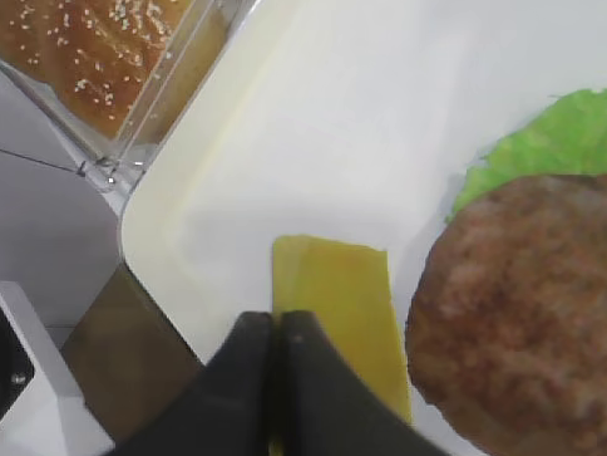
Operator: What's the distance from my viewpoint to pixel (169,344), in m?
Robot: Somewhere near 1.529 m.
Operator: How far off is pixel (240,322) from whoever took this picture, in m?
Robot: The camera is 0.112 m from pixel (240,322).
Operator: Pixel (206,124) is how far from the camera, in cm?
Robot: Close to 29.8 cm.
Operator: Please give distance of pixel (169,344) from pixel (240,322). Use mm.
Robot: It comes to 1480 mm.
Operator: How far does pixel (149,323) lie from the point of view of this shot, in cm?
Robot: Pixel (149,323) sits about 157.4 cm away.
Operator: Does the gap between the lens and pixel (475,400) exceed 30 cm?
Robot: No.
